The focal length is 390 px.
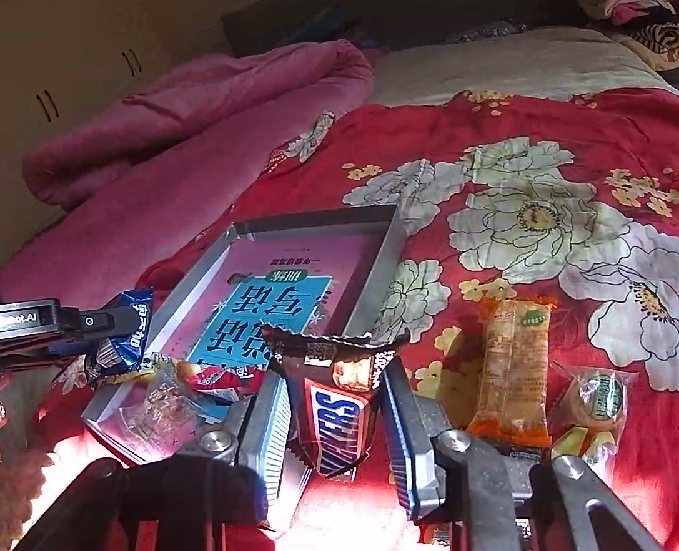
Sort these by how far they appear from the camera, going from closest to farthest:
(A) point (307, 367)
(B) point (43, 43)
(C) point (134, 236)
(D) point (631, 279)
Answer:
(A) point (307, 367) → (D) point (631, 279) → (C) point (134, 236) → (B) point (43, 43)

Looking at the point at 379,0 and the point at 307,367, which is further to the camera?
the point at 379,0

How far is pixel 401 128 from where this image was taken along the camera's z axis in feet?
2.059

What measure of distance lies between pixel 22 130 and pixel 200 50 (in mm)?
1407

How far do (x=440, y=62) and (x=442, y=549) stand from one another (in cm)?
134.2

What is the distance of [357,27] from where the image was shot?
1.741 metres

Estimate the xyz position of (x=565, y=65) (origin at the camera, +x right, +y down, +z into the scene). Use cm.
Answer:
(56.7, -52.4, 73.3)

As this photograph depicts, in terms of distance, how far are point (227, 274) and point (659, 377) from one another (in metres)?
0.426

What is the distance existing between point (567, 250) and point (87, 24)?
3014 mm

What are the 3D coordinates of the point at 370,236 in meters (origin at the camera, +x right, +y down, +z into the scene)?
(0.032, -0.039, 0.386)

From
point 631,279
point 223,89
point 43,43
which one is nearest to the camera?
point 631,279

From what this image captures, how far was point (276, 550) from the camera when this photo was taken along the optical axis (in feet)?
0.590

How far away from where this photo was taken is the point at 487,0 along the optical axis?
4.792 feet

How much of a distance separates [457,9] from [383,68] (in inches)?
29.58

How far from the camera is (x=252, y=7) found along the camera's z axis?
1.983 metres

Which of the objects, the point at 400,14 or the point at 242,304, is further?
the point at 400,14

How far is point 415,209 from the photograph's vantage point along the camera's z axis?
1.307 feet

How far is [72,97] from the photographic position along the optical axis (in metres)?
1.834

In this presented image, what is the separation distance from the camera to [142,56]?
2.250 meters

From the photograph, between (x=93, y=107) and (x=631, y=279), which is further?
(x=93, y=107)

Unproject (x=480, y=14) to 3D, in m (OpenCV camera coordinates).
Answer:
(0.721, -1.321, 1.520)

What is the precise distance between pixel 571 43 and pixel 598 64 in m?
0.358

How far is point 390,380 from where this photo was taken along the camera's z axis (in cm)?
10.2
